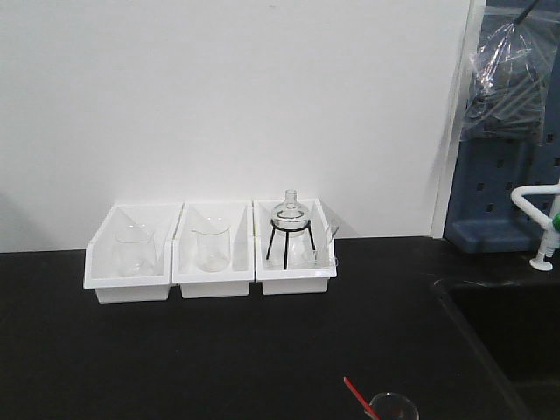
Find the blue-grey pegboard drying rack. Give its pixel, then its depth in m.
(483, 217), 1.042 m
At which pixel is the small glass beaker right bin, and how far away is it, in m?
(325, 252), 0.840 m
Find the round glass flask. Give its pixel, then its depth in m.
(290, 220), 0.875 m
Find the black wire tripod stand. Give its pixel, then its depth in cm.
(287, 231), 87.1 cm
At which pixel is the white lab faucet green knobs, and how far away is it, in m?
(537, 216), 0.771 m
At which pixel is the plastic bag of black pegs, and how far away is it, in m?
(514, 54), 0.867 m
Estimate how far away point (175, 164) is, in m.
0.95
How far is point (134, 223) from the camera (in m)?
0.99
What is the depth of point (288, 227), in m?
0.87
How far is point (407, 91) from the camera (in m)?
0.93
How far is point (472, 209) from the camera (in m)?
1.04
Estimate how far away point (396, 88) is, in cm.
92.9
